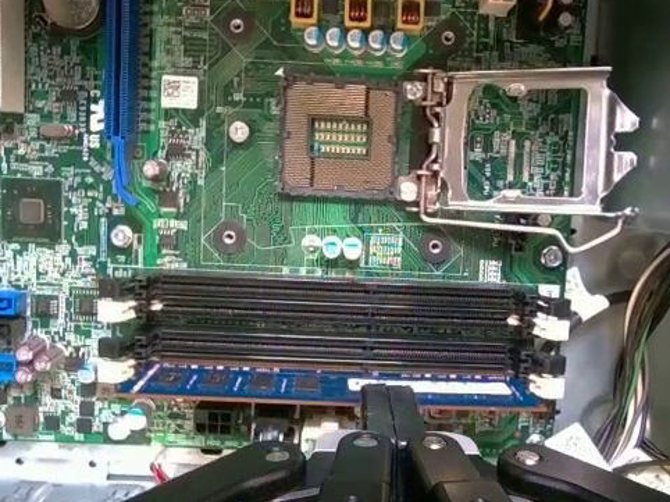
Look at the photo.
(1) Estimate how far from the lens the open CPU socket near (339, 136) is. Give it in millimetres. Roughly is fine. Return JSON.
Solution: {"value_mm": 196}
(2) How far into the scene is the white end latches near (544, 383), counting from the camera, in millimetres? Roughly is fine. Return JSON.
Solution: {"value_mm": 190}
(3) Kindly provide the distance between the white end latches near (544, 383) and the ram near (320, 383). Give it in millimetres. Roughly is fine. Return JSON.
Solution: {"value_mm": 77}
(4) Does the spot at pixel (574, 92) or the spot at pixel (93, 456) sit farther from the camera? Return JSON.
Solution: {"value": "spot at pixel (93, 456)"}
(5) closer one? the ram near (320, 383) / the spot at pixel (669, 100)
Return JSON.
Solution: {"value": "spot at pixel (669, 100)"}
(6) camera to the spot at pixel (31, 246) distance pls
Give it in millimetres. Roughly is fine. Return JSON.
Solution: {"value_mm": 202}
